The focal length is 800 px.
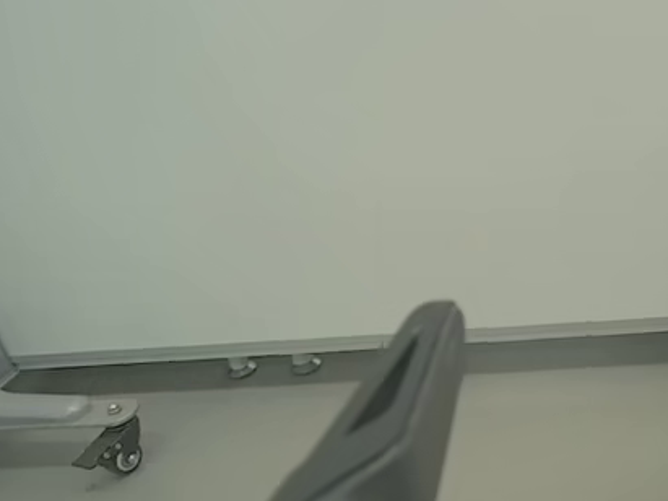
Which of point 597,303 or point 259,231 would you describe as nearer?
point 597,303

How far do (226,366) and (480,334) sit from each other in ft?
1.204

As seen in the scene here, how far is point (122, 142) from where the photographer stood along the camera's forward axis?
0.994 m

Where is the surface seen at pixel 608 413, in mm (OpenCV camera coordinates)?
(307, 191, 875)

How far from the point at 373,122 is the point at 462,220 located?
0.477 ft

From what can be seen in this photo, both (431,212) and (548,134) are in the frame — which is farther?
(431,212)

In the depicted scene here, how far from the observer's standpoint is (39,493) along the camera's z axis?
103.6 centimetres

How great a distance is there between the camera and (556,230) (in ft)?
2.897

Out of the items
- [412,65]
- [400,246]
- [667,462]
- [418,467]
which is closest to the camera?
[418,467]

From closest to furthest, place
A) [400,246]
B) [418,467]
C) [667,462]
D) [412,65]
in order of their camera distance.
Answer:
[418,467] < [667,462] < [412,65] < [400,246]

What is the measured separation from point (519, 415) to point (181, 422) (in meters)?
0.430

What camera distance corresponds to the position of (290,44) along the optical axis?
88.6cm

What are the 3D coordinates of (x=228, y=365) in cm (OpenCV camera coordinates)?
(-13.2, 15.5, 115.8)

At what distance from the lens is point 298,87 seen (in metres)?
0.904

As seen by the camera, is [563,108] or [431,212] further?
[431,212]

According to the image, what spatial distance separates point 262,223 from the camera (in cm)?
99.0

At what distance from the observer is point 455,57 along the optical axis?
83.8cm

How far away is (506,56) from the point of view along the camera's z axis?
0.820 metres

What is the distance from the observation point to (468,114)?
858 millimetres

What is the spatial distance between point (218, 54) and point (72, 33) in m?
0.153

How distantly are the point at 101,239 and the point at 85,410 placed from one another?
7.77 inches

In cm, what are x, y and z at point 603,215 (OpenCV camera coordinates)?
(29.4, -3.9, 85.9)

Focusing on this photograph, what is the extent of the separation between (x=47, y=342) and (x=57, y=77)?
353mm
